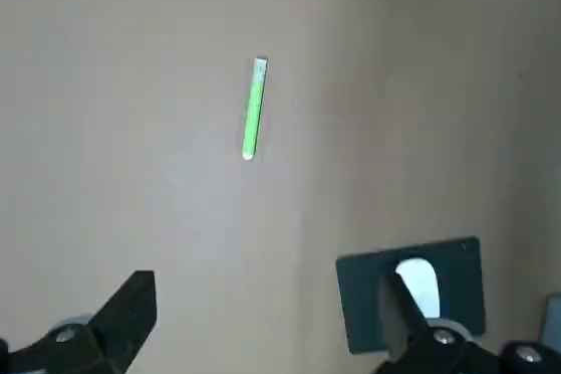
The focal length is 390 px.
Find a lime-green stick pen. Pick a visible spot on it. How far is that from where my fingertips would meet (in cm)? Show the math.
Where the fingertips would meet: pixel (270, 278), depth ≈ 15.6 cm
Lime-green stick pen: pixel (252, 124), depth ≈ 52.1 cm
Ahead = object depth - fingertip depth = 52.1 - 15.6 = 36.5 cm
Right of the fingertips ≈ -4.3 cm
Down from the fingertips ≈ -8.8 cm
Total distance = sqrt(ahead^2 + right^2 + down^2) = sqrt(36.5^2 + (-4.3)^2 + (-8.8)^2) = 37.8 cm
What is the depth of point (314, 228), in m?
0.554
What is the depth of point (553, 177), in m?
0.535
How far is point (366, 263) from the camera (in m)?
0.561
